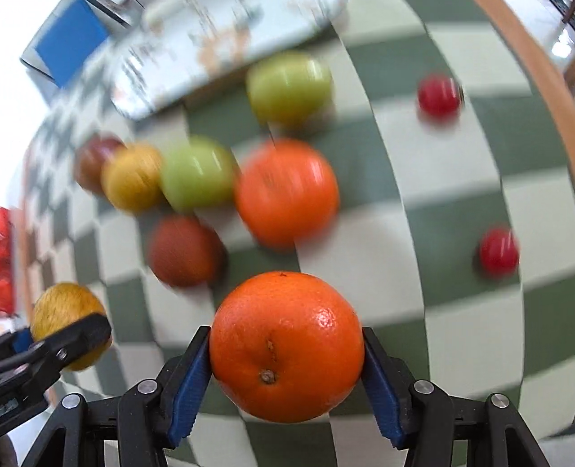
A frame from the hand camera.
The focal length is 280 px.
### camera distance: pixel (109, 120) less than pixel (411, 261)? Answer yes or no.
No

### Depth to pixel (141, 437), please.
0.044 meters

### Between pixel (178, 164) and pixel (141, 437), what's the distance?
0.174 meters

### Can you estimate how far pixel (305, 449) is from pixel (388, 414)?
0.175 meters

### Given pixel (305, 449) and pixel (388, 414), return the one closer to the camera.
Pixel (388, 414)

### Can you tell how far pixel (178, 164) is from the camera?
0.182 meters

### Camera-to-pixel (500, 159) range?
0.153 meters

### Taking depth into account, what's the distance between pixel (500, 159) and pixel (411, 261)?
0.105 meters

